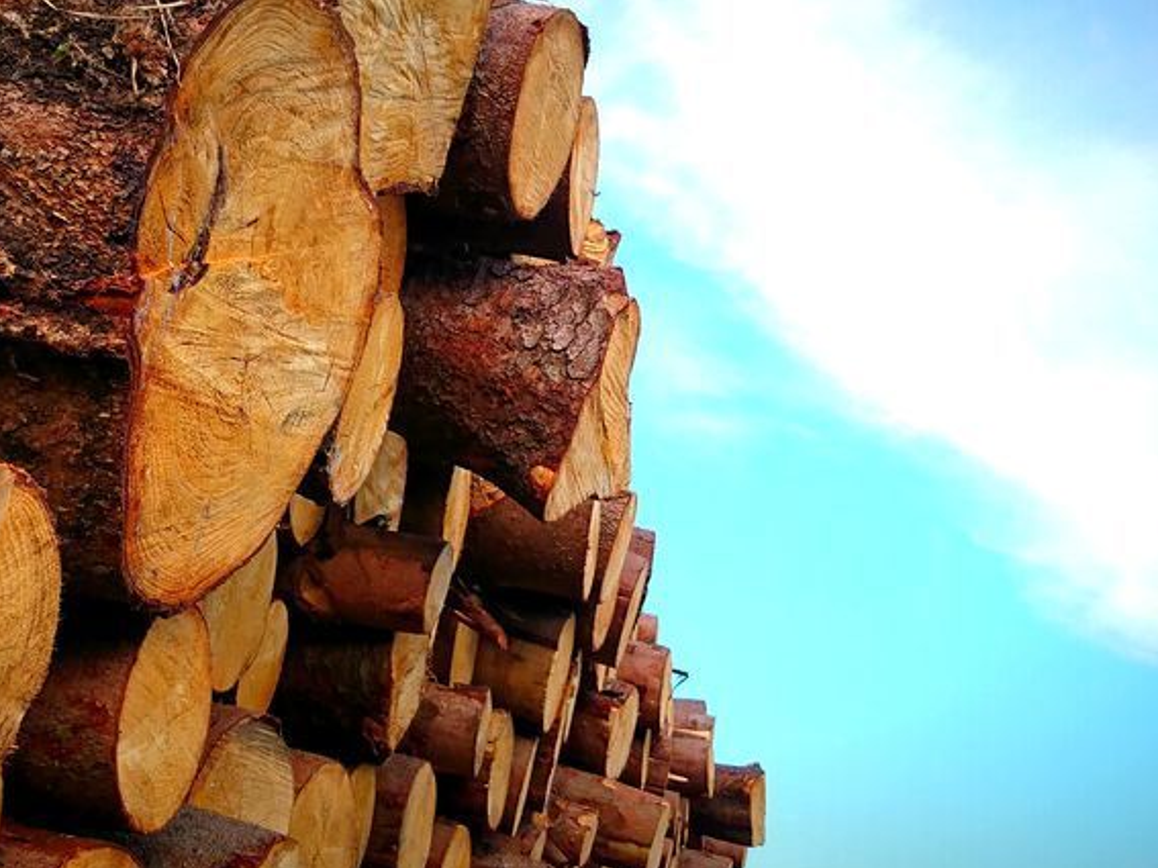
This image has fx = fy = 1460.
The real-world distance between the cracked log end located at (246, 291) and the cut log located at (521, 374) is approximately 0.49 meters.
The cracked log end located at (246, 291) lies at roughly 1.06 meters from the camera.
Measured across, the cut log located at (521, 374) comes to 0.27 meters.
